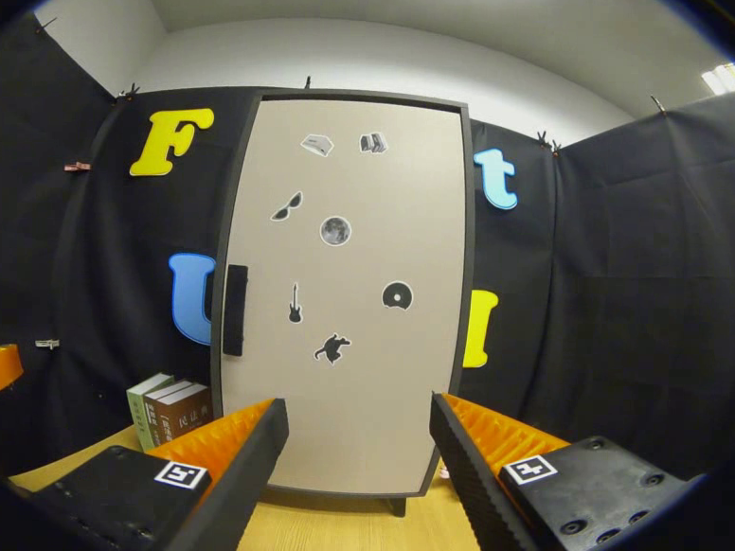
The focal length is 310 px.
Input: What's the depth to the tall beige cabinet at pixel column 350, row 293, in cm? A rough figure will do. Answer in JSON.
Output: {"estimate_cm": 43}
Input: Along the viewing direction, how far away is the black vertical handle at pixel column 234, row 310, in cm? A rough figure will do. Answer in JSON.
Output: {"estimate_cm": 41}
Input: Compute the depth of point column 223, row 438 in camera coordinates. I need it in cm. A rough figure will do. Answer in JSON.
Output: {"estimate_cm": 10}
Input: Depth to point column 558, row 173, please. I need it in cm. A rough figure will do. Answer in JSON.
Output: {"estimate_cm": 104}
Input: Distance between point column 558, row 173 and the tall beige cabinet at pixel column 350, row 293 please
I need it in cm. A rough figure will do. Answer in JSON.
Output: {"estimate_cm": 115}
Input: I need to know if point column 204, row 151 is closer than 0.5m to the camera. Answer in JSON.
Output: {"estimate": false}
